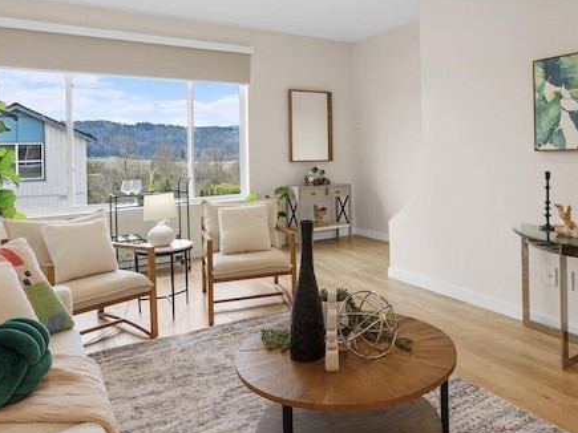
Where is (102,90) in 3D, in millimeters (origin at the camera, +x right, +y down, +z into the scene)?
(-2047, -1389, 5216)

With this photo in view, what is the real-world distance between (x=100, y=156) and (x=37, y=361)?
4.08 meters

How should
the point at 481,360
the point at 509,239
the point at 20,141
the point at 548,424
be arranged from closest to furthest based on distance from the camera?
1. the point at 548,424
2. the point at 481,360
3. the point at 509,239
4. the point at 20,141

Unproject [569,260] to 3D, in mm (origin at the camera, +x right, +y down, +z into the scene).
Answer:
(1845, 290, 3076)

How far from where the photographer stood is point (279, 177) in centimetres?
624

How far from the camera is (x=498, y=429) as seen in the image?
2.11m

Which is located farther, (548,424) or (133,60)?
(133,60)

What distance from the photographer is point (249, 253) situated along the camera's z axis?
12.6ft

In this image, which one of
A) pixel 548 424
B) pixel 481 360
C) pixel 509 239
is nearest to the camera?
pixel 548 424

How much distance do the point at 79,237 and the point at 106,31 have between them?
2.75 m

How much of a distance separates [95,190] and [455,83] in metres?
3.87

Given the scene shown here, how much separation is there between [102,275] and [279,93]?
12.2 feet

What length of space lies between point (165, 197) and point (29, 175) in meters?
1.97

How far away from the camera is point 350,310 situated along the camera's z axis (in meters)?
2.13

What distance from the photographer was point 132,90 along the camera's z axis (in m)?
5.35

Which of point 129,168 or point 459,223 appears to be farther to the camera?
point 129,168

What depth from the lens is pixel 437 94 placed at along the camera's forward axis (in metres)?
3.98

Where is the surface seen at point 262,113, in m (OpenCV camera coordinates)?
(-0.34, -1.32, 6.01)

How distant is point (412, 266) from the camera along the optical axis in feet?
14.5

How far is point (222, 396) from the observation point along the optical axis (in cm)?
249

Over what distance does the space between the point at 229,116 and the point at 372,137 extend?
6.56 ft

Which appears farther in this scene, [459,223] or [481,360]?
[459,223]

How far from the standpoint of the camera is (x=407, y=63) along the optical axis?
18.9 ft
